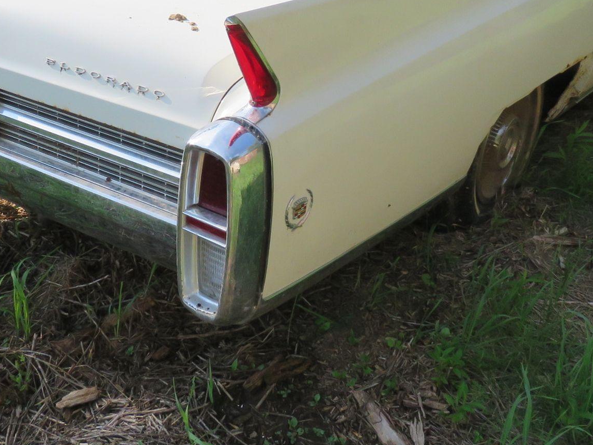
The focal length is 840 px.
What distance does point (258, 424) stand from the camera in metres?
2.08

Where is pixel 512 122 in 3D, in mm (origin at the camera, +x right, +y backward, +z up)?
(683, -2657, 321)

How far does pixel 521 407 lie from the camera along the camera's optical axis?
2209 millimetres

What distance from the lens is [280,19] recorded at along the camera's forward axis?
1556mm

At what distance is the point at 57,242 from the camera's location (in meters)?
2.59

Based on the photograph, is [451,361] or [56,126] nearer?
[56,126]

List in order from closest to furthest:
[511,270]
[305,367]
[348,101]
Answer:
[348,101] → [305,367] → [511,270]

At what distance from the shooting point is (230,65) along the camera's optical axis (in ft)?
5.62

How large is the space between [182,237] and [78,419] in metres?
0.65

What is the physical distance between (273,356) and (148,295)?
395 millimetres

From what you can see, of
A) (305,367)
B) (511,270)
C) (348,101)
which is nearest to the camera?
(348,101)

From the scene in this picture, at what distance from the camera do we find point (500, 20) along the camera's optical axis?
222 cm

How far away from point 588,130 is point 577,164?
517 millimetres

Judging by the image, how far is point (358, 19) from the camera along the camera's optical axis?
5.76ft

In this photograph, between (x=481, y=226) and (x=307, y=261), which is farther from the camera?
(x=481, y=226)

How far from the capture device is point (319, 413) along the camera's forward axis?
7.01 ft

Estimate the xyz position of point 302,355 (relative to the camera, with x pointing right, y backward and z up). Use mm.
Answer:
(14, -2284, -349)

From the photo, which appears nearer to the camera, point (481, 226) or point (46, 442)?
point (46, 442)

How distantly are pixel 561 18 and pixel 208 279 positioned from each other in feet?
4.89

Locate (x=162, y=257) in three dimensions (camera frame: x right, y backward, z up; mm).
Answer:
(-293, -1837, -73)

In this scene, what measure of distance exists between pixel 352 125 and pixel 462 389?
32.3 inches

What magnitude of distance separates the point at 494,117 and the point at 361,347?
2.40ft

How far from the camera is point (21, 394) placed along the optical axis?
2090 millimetres
